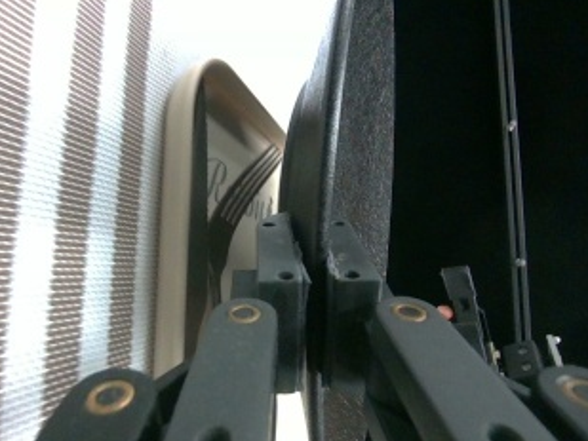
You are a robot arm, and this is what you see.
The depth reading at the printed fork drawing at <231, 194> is 20.6 centimeters.
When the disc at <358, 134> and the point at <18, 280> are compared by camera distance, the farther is the disc at <358, 134>.
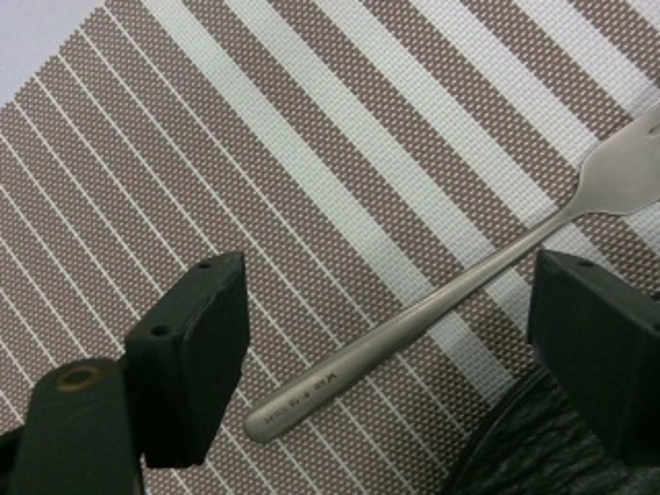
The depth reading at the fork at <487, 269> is 13.6 centimeters.
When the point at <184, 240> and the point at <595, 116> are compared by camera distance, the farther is the point at <184, 240>.
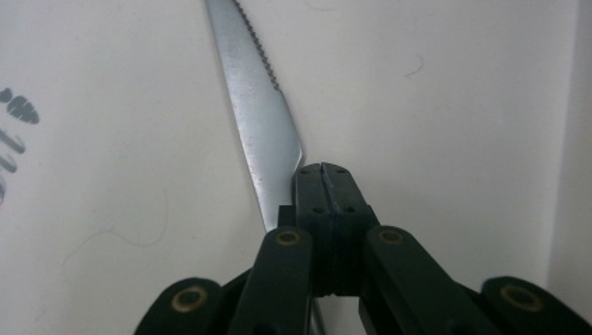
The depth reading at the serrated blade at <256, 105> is 12.3 centimeters.
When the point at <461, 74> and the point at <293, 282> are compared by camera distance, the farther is the point at <461, 74>.
